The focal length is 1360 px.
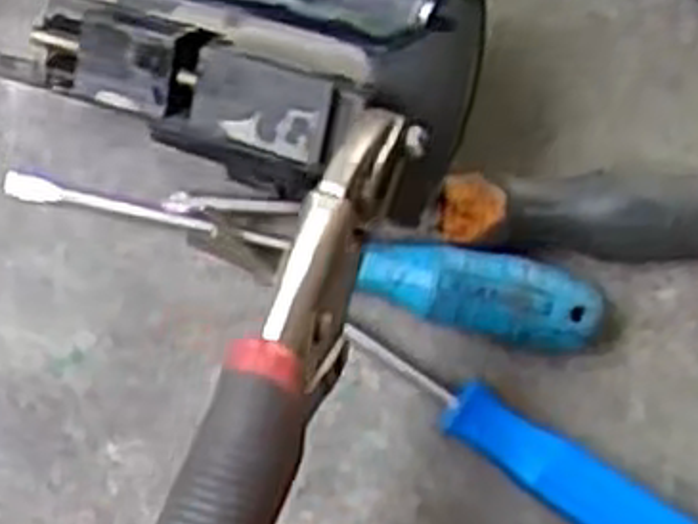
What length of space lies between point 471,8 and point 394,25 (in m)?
0.028

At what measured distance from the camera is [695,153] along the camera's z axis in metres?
0.488

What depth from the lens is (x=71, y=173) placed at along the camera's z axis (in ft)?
1.491

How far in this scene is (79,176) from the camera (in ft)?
1.490

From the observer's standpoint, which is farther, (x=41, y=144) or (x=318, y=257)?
(x=41, y=144)

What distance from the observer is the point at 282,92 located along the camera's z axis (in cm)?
37.9

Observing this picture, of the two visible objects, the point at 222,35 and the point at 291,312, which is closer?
the point at 291,312

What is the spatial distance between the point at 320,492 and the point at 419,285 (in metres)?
0.078

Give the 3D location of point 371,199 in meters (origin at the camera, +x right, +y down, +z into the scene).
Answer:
(0.006, -0.016, 0.361)

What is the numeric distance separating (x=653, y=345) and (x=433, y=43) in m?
0.149

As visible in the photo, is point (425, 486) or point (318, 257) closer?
point (318, 257)

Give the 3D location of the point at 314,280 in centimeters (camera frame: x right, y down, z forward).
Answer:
(-0.9, 0.4, 33.6)

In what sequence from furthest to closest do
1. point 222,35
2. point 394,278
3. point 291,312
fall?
point 394,278 > point 222,35 > point 291,312

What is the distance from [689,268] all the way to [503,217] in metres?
0.073

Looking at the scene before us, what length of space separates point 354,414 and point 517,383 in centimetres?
5.6

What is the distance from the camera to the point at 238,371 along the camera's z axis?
12.92 inches

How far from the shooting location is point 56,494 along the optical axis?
0.449m

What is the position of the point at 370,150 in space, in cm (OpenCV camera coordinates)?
(0.5, -2.8, 35.4)

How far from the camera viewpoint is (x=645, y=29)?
1.593 feet

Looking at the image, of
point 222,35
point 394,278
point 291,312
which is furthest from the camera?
point 394,278

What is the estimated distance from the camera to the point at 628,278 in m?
0.475

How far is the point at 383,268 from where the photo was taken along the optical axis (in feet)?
1.460

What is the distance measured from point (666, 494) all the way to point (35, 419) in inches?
8.53
